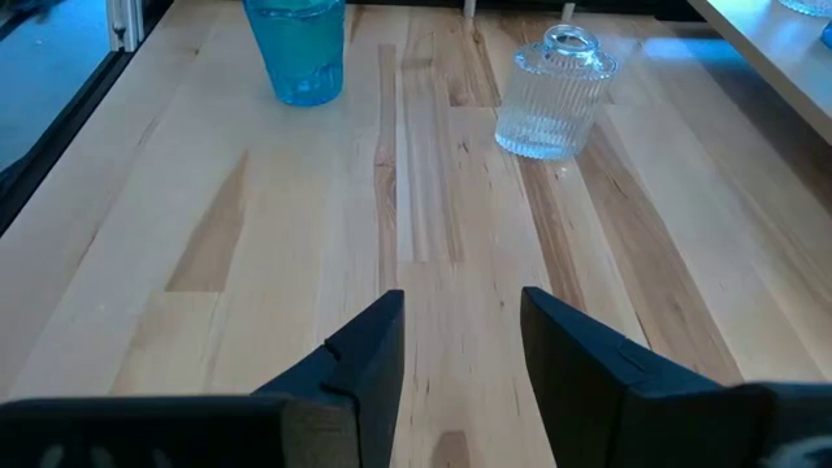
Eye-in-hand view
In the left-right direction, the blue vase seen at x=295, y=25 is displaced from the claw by 9.7 centimeters to the left.
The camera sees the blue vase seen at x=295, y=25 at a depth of 28.1 centimeters.
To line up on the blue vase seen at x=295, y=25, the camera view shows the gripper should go up.
